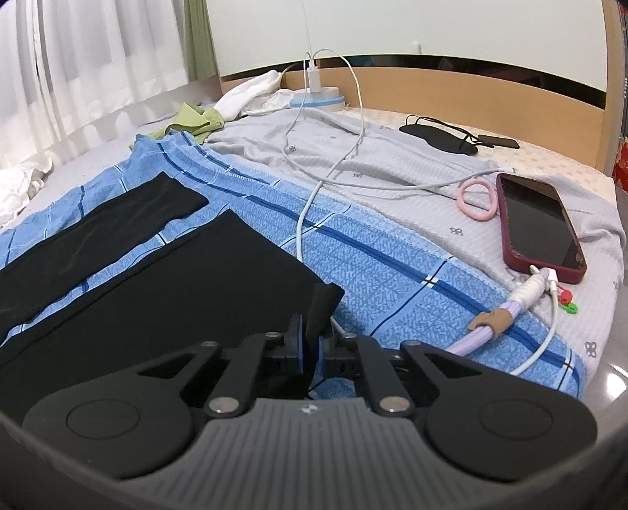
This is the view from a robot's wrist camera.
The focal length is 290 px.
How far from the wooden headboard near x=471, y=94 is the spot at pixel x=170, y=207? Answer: 541 millimetres
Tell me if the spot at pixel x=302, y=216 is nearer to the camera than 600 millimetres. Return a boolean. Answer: true
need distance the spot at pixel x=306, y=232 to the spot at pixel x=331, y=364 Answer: 155 millimetres
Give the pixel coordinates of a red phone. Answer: x=538, y=228
